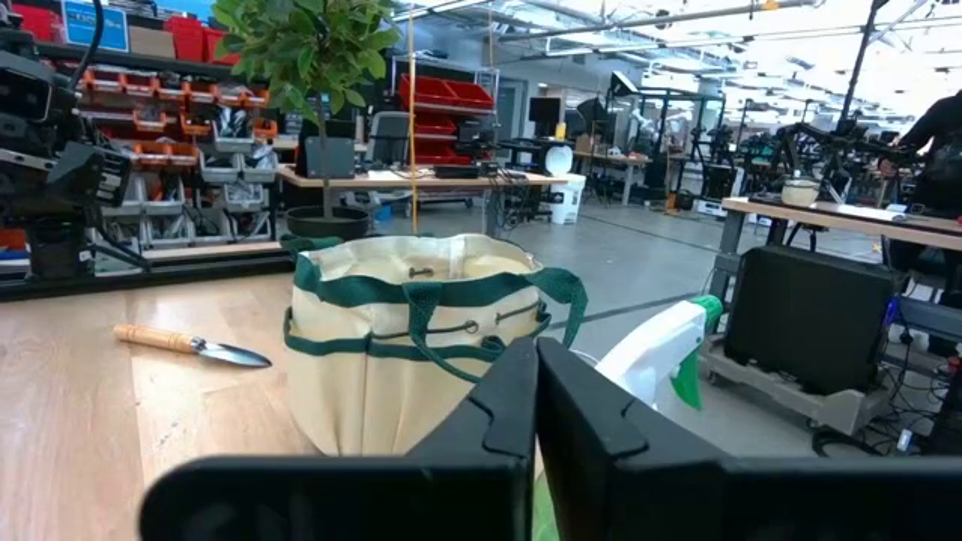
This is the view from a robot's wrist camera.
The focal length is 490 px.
Along the tool's pointing axis, how far past the tip is the bag located at (412, 305) in mm? Number only.
184
I need to center on the bag located at (412, 305). Shift left or right?
left
